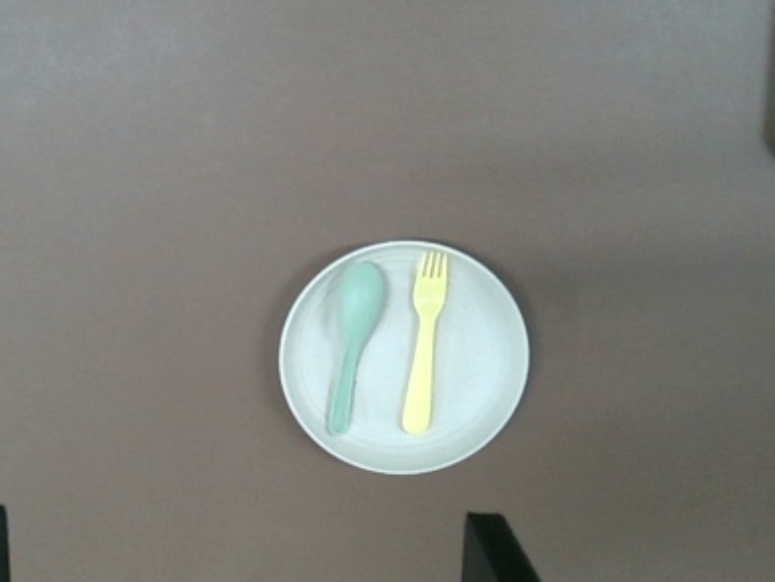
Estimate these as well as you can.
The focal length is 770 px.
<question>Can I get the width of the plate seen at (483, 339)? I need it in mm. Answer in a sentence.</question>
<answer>The physical width of the plate seen at (483, 339) comes out to 204 mm.</answer>
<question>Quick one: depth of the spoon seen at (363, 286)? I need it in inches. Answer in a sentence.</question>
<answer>The camera sees the spoon seen at (363, 286) at a depth of 24.3 in.</answer>
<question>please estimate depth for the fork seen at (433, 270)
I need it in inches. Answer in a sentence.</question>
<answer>Looking through the camera, the fork seen at (433, 270) is about 24.5 in away.</answer>
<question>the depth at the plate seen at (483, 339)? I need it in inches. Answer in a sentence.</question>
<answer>The range from the camera to the plate seen at (483, 339) is 25.1 in.</answer>
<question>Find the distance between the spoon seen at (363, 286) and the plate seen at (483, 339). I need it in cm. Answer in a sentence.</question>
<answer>Measured point to point, the spoon seen at (363, 286) and the plate seen at (483, 339) are 11.3 cm apart.</answer>
